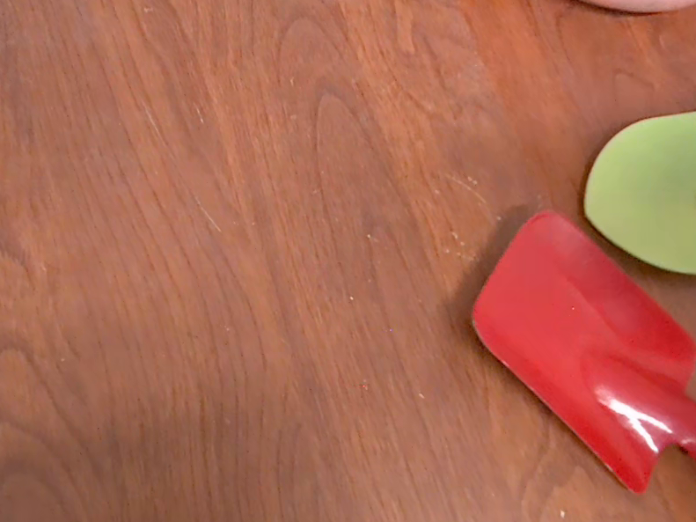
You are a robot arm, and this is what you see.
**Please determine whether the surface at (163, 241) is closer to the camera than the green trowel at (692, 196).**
Yes

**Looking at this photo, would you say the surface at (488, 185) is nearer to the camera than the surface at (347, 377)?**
No

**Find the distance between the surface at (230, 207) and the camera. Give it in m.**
About 0.222 meters

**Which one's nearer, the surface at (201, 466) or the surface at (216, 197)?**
The surface at (201, 466)

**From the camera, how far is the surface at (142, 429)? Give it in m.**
About 0.188 meters

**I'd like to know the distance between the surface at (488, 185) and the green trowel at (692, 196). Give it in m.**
About 0.097 meters

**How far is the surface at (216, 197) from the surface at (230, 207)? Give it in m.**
About 0.006 meters

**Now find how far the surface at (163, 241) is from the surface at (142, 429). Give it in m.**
About 0.062 meters

